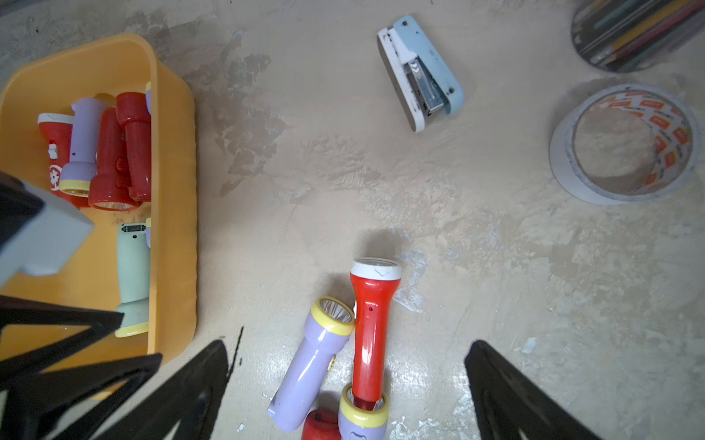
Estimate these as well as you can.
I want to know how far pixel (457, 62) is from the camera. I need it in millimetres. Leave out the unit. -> 258
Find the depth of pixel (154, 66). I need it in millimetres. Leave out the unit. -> 255
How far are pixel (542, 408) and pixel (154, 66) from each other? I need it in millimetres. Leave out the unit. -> 369
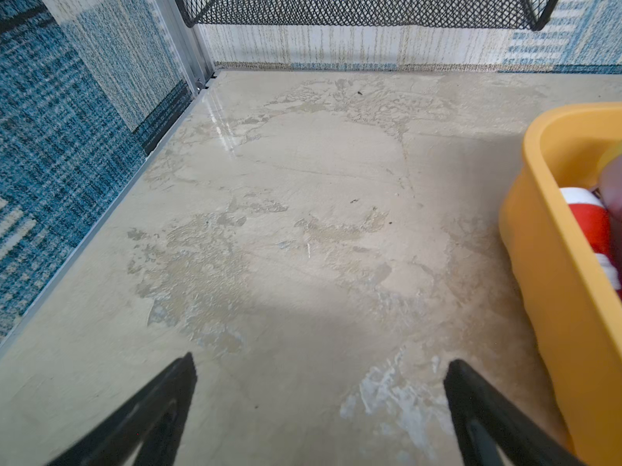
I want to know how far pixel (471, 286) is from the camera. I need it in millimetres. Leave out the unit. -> 168
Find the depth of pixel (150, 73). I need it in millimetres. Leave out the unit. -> 344
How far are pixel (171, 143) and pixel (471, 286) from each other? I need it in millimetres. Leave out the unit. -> 310
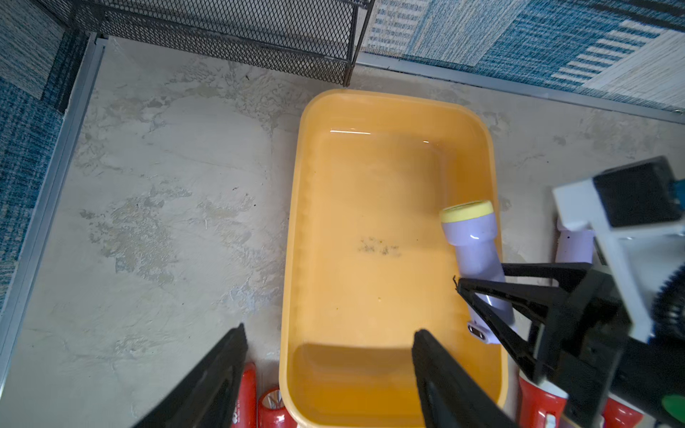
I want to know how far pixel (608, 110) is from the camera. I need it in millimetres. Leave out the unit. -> 428
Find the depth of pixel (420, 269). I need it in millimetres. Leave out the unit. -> 334
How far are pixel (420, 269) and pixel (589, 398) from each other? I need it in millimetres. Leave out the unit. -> 196
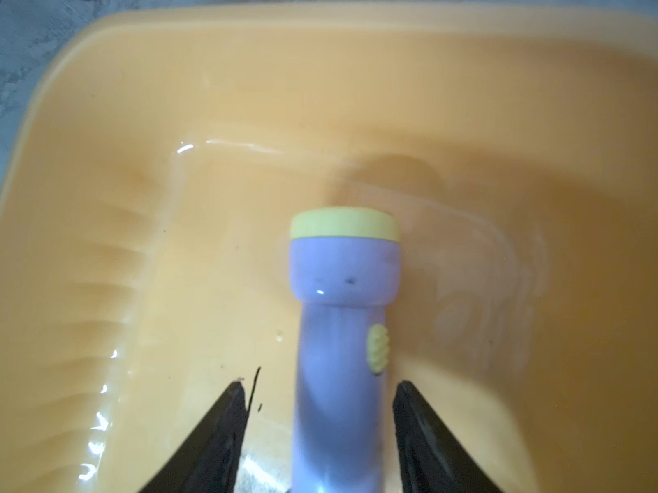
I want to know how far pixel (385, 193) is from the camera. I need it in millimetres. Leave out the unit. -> 142
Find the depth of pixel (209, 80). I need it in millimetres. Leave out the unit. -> 131
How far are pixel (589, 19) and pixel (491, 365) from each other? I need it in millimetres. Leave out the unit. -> 113
